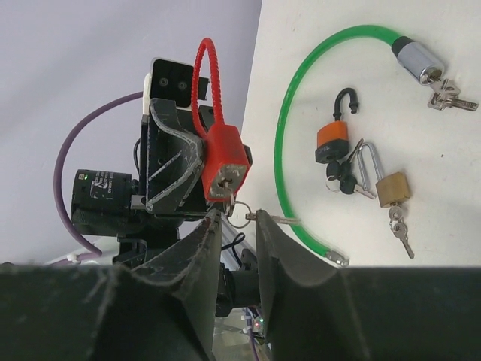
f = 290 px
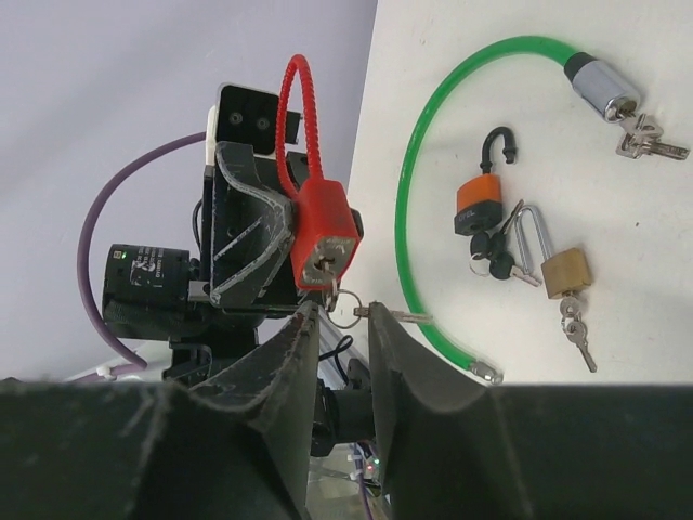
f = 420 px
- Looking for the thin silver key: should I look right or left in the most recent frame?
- right
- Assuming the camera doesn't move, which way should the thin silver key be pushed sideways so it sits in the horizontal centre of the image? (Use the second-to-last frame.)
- left
